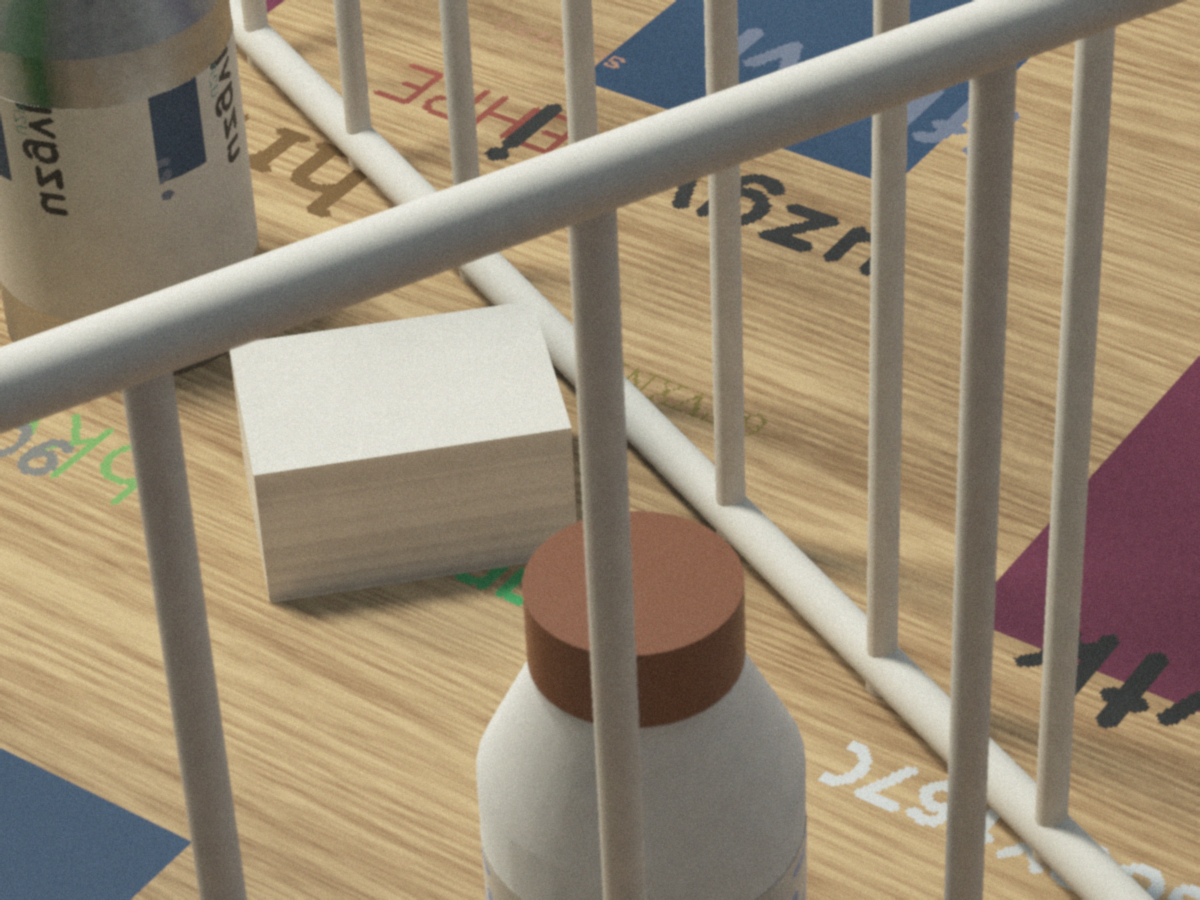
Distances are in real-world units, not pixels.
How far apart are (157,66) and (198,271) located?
48 millimetres

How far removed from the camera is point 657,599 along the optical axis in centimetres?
47.4

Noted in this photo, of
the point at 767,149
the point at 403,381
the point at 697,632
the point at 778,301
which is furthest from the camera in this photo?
the point at 778,301

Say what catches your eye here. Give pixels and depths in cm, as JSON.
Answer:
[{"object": "bottle", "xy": [689, 735], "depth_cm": 47.6}]

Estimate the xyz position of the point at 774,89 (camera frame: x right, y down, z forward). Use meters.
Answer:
(0.019, -0.040, 0.390)

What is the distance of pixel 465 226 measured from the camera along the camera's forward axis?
37.4 centimetres

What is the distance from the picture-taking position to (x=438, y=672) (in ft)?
2.051

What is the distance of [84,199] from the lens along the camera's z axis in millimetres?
668

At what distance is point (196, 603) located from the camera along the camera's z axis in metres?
0.384

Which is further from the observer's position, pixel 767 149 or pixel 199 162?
pixel 199 162

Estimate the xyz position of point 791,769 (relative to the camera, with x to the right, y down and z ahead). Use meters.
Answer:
(0.027, 0.044, 0.490)

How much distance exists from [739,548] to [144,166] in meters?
0.134

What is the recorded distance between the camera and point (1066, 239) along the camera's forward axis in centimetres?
50.7

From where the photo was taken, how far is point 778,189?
74.0cm

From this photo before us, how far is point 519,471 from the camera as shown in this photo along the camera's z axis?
63.4cm

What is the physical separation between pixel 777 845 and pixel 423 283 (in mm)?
253

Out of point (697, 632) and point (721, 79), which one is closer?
point (697, 632)

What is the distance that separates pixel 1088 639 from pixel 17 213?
219mm
